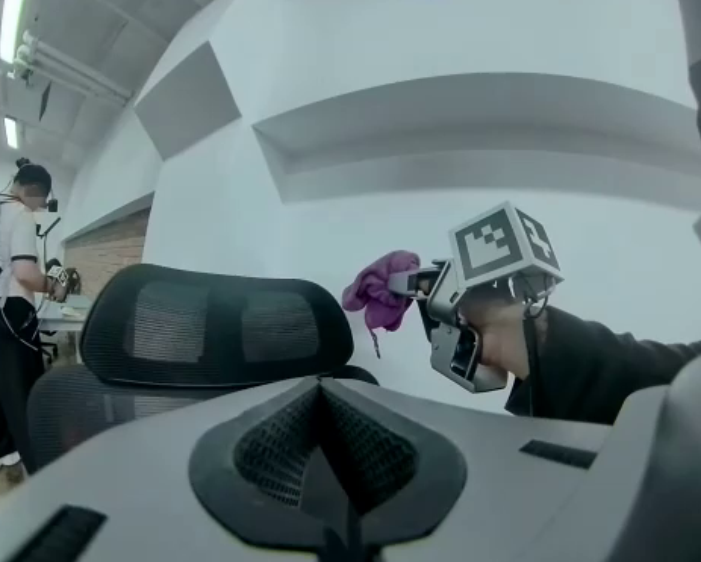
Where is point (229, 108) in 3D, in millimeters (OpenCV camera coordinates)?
(-280, -418, 417)

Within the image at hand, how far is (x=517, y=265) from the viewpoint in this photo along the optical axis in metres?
0.165

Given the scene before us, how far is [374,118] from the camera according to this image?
0.444 metres

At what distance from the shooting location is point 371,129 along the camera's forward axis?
48.0 cm

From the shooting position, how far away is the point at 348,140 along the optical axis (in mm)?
524

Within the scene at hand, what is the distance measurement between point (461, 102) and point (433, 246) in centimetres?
29.9

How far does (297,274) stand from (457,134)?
51.5 centimetres

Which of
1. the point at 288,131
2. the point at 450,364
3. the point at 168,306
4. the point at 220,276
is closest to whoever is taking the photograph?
the point at 450,364

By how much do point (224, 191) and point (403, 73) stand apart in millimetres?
438

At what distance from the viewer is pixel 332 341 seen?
0.366 meters

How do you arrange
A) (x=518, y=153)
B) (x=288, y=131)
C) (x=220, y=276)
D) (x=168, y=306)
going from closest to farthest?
(x=168, y=306), (x=220, y=276), (x=518, y=153), (x=288, y=131)

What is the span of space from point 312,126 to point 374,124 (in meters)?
0.147

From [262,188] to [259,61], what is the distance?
14.85 inches

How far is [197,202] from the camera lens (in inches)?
18.29

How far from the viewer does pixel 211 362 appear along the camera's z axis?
0.928 feet

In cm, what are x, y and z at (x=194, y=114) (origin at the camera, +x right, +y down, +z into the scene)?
(-40.4, -44.8, 43.6)

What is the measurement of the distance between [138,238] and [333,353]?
54.25 inches

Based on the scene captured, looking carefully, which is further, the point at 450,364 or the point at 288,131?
the point at 288,131

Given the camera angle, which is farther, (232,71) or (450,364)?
(232,71)

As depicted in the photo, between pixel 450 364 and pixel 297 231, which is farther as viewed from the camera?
pixel 297 231

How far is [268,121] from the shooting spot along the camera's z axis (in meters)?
0.451

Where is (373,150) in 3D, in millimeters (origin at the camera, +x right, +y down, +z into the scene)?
(64, -324, 526)

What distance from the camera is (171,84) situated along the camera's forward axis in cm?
37.1
